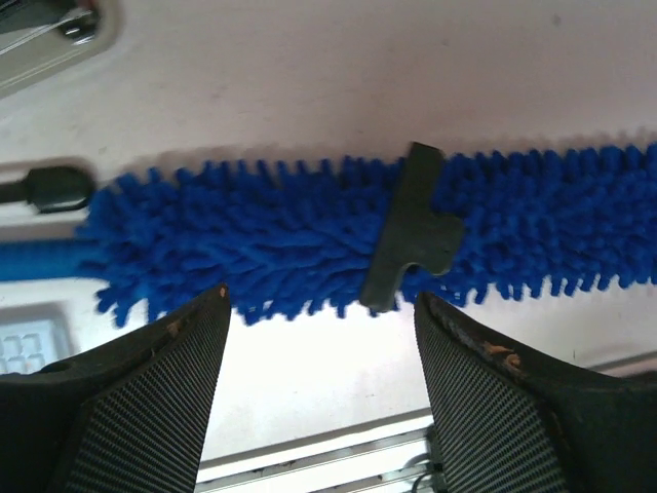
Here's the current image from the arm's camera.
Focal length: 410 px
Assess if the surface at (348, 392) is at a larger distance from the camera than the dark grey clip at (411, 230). yes
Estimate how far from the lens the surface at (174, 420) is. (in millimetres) 97 millimetres.
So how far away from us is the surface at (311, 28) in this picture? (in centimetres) Close to 24.6 centimetres.
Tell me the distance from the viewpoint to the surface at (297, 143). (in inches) Looks like 10.1 inches.
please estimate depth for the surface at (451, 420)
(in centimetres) Its depth is about 11.2 centimetres.
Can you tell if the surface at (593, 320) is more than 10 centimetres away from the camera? yes
